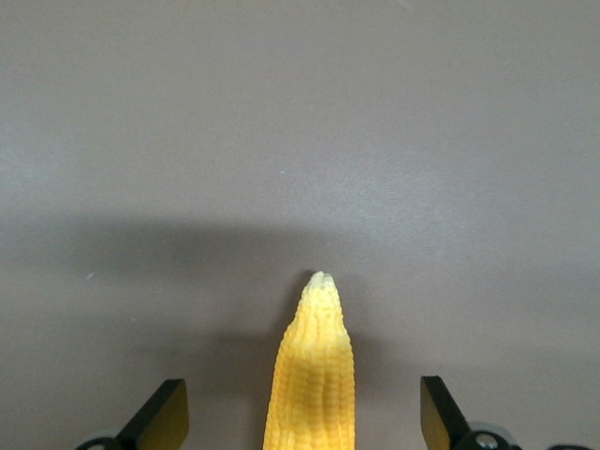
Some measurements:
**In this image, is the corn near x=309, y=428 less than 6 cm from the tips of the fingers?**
yes

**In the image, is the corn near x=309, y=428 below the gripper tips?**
yes

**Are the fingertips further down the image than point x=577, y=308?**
yes

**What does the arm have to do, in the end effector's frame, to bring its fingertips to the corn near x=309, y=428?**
right by 0.1 cm; down by 2.6 cm; forward by 0.9 cm

